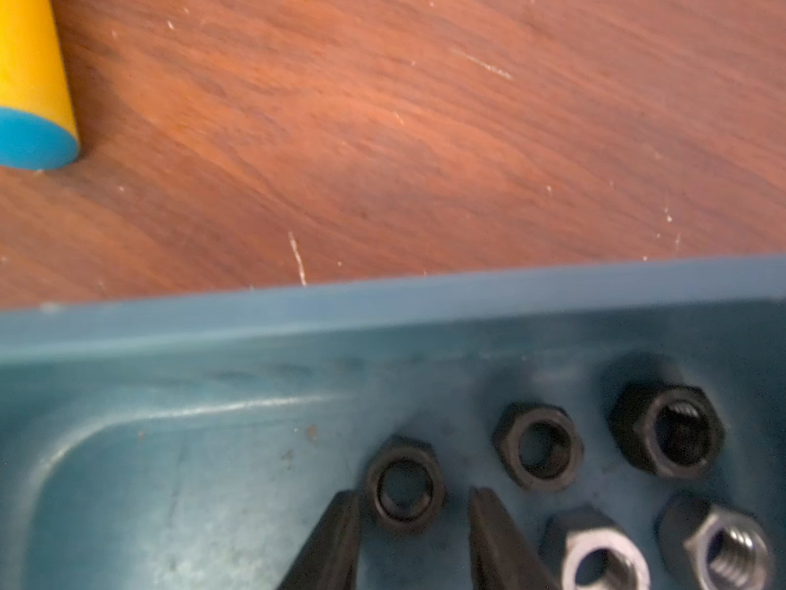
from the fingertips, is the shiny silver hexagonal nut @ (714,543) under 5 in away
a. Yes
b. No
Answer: a
